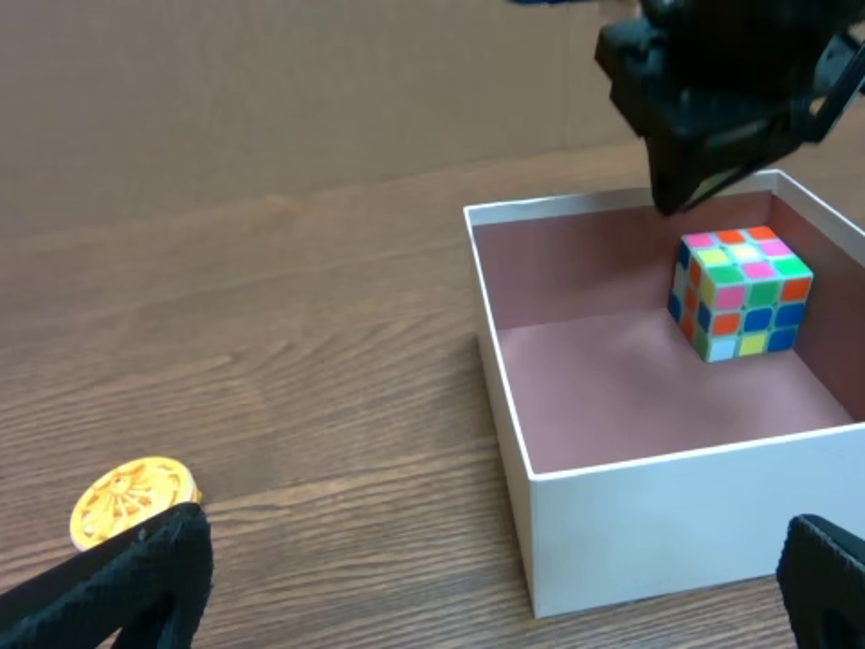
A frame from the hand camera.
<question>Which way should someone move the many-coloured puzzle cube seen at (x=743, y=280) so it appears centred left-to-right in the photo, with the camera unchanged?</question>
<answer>Left</answer>
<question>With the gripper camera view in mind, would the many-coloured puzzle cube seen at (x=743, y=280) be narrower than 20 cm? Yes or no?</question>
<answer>Yes</answer>
